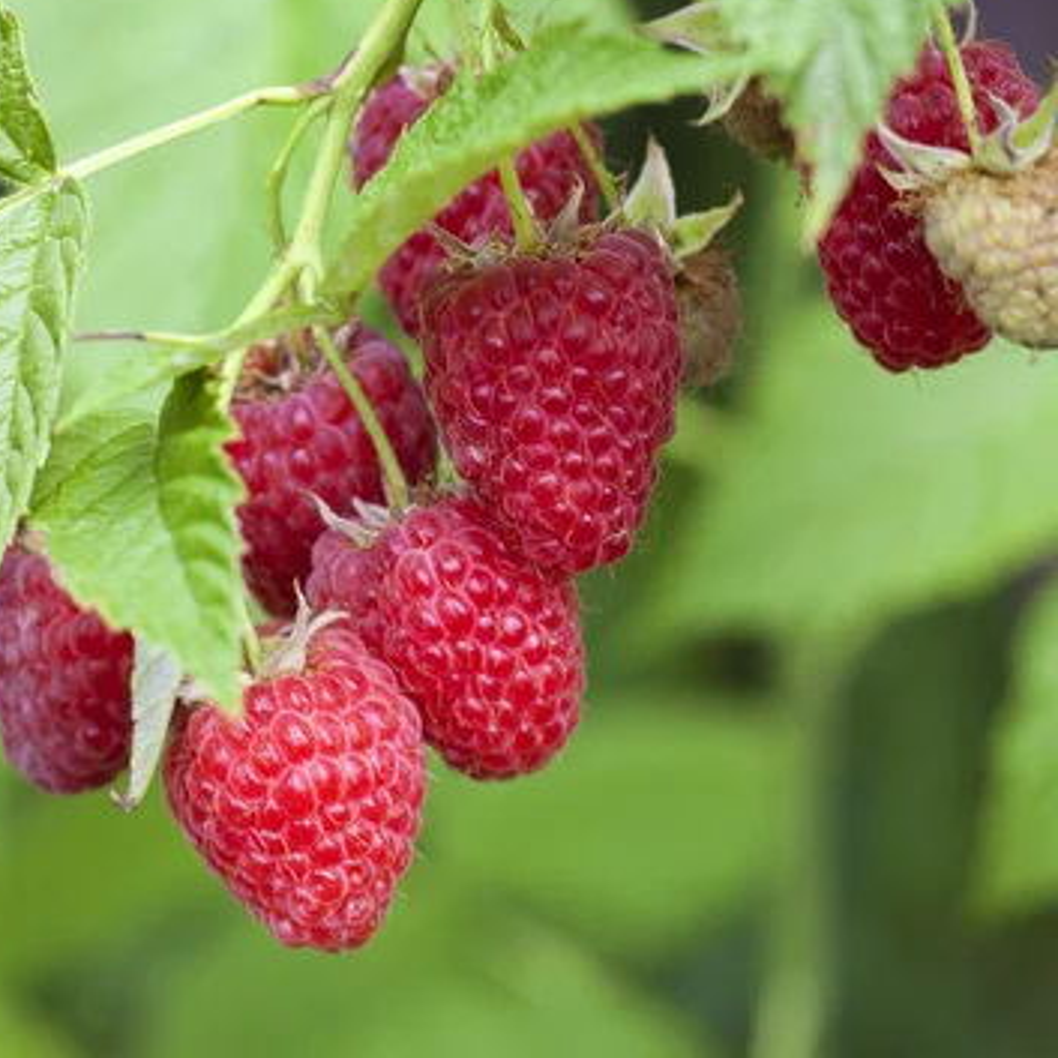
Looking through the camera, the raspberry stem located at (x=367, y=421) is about 11.8 inches away.
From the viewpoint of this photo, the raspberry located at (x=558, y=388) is 11.7 inches away.
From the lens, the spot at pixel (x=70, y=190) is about 11.9 inches away.
